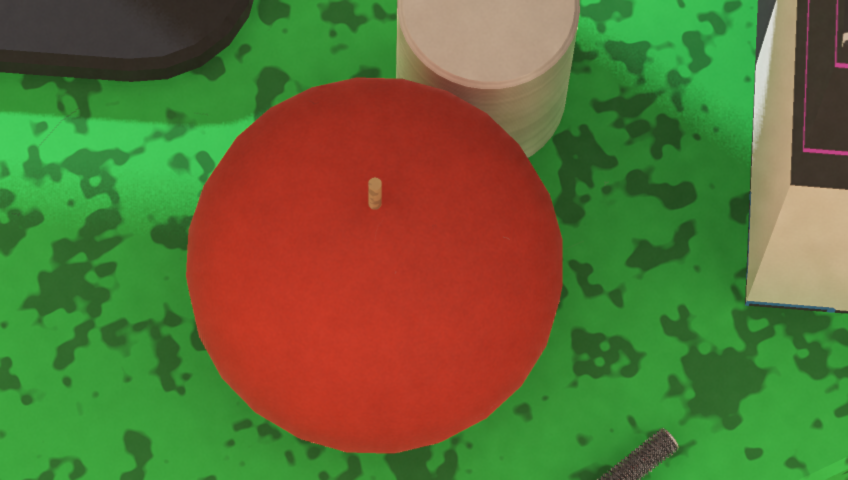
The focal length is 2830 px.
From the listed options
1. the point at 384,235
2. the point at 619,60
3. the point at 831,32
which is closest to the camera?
the point at 831,32

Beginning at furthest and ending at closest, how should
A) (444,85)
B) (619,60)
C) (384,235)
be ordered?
(619,60)
(444,85)
(384,235)

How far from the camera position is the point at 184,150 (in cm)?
61.7

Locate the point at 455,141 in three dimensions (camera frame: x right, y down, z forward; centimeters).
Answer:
(0.6, -1.9, 54.9)

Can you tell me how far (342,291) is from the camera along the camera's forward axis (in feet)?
1.757

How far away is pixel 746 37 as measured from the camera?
0.628 meters

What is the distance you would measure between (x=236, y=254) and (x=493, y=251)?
0.049 meters

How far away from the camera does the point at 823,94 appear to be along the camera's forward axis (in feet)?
1.640

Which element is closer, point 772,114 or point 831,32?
point 831,32

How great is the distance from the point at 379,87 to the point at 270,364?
0.060 meters

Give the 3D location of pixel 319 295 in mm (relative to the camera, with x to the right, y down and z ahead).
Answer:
(-20, 11, 536)

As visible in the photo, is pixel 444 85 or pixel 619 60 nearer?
pixel 444 85

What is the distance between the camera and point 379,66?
625mm

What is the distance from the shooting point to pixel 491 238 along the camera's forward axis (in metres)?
0.543

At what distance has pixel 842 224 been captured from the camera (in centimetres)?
55.7

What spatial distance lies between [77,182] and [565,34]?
0.375 ft

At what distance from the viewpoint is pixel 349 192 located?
1.769ft

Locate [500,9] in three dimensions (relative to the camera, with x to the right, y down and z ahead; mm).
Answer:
(16, -47, 578)

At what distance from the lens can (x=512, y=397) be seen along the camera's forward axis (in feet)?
1.964

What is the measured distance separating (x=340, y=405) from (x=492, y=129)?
6.3 centimetres

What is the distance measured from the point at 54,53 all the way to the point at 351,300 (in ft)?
0.377

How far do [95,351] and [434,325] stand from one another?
3.77 inches
